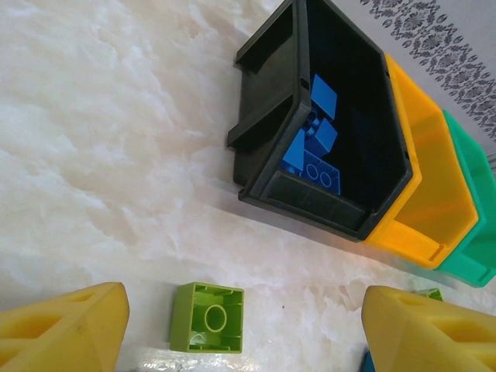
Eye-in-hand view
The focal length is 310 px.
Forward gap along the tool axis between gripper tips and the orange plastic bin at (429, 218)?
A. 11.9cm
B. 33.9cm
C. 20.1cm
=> C. 20.1cm
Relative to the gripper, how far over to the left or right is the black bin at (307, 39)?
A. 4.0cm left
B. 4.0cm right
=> B. 4.0cm right
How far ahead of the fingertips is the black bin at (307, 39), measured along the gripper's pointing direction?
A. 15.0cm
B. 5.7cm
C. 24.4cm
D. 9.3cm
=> A. 15.0cm
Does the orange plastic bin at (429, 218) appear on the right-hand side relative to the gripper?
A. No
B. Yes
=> B. Yes
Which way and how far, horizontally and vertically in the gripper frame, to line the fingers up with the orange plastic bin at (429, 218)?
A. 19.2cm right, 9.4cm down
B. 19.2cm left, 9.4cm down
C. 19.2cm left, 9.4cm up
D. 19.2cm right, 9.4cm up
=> A. 19.2cm right, 9.4cm down
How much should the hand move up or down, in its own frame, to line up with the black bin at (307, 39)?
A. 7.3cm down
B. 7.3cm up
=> B. 7.3cm up
